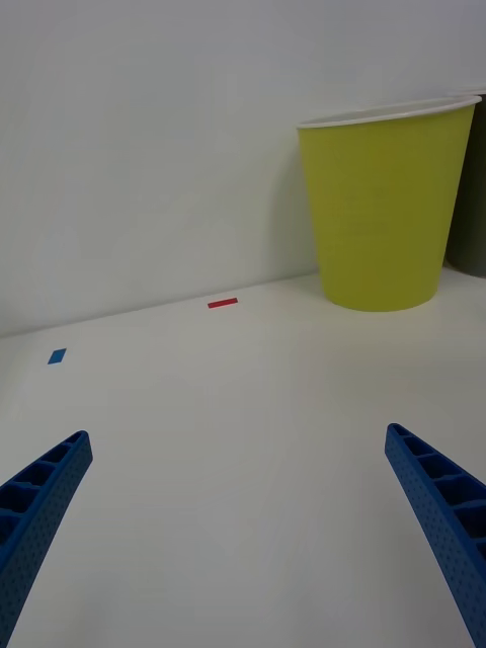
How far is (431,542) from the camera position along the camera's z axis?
0.377 feet

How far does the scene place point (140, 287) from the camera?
62.9 cm

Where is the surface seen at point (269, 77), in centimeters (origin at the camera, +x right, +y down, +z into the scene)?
(3.8, -33.2, 52.8)

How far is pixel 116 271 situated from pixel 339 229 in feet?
1.112

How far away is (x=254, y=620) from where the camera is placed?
0.227 m

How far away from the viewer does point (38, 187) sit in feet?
1.768

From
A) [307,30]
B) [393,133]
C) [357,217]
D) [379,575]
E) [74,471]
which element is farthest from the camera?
[307,30]

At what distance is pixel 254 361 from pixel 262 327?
0.081 metres

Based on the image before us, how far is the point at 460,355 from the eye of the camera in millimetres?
417

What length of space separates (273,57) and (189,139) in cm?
15.1

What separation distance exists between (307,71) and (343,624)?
600 mm

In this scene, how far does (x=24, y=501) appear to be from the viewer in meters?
0.119

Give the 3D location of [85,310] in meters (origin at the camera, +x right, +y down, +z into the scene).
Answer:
(-0.248, -0.025, 0.632)

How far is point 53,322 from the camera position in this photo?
0.634 m

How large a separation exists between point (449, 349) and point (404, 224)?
14.8 centimetres

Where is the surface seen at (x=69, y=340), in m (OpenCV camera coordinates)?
(-0.252, 0.021, 0.581)

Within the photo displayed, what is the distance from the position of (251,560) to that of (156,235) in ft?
1.520

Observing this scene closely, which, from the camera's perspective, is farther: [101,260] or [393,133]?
[101,260]

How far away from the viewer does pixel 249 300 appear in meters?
0.620

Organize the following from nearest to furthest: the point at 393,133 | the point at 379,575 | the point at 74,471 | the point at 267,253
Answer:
1. the point at 74,471
2. the point at 379,575
3. the point at 393,133
4. the point at 267,253

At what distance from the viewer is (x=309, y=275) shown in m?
0.667

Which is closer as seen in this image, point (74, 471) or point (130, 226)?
point (74, 471)
